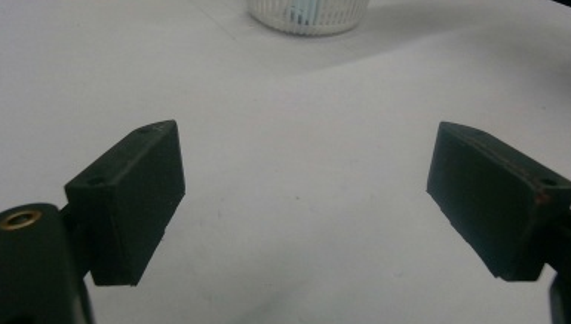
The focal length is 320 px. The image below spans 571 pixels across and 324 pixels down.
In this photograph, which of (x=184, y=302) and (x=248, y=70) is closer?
(x=184, y=302)

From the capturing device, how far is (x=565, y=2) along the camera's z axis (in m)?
0.556

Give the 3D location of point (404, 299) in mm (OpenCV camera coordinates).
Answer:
(53, 61, 143)

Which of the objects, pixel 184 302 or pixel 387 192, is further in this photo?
pixel 387 192

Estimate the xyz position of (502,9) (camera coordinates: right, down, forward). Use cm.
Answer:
(30.7, -21.6, 44.7)

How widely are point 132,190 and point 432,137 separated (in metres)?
0.207

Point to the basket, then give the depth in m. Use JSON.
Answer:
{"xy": [307, 5], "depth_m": 0.284}

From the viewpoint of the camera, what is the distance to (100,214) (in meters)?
0.069

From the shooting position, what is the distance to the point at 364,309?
0.138 metres

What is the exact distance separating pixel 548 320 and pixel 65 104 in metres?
0.286

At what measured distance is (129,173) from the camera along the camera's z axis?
73 mm

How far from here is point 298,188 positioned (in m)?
0.180

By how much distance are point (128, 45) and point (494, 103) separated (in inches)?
12.15

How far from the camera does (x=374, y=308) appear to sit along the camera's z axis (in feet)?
0.455

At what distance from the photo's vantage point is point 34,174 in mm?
165

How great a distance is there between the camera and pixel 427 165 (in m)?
0.205

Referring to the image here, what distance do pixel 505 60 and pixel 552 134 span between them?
120mm
